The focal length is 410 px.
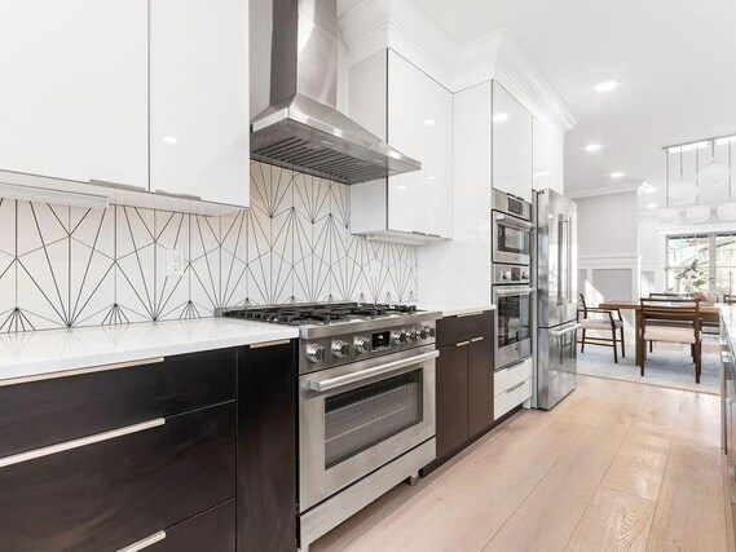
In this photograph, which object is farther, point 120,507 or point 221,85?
point 221,85

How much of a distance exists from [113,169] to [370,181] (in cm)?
150

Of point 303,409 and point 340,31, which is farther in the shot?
point 340,31

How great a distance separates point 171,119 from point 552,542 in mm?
2203

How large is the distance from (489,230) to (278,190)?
1.50m

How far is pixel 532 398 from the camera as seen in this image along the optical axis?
11.0 feet

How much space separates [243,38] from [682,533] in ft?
9.05

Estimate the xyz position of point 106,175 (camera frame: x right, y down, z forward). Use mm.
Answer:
(-841, -325, 1295)

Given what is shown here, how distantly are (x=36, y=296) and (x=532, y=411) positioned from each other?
10.7 feet

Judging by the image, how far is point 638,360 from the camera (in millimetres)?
4770

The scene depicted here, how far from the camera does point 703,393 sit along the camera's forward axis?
375cm

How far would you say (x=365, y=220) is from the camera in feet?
8.38

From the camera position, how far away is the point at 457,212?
3028 millimetres

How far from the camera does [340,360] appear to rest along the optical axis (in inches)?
64.8

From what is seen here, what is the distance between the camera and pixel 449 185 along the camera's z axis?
9.85 feet

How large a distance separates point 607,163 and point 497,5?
4.05 metres

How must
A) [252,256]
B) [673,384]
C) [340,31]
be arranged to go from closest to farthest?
1. [252,256]
2. [340,31]
3. [673,384]

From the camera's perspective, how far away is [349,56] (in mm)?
2619

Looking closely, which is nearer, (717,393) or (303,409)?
(303,409)

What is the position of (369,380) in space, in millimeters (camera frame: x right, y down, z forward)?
(5, 456, 1771)

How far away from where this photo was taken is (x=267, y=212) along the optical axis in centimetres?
215

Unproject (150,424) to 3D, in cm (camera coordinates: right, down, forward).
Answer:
(-60, 41, 110)

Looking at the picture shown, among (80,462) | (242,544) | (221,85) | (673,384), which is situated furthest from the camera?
(673,384)
